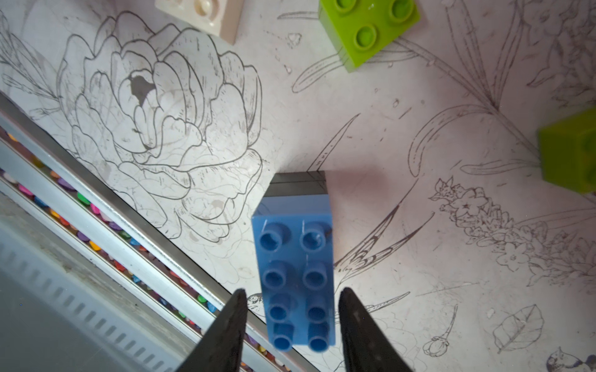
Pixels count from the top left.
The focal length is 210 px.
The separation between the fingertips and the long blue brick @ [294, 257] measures 0.027 m.
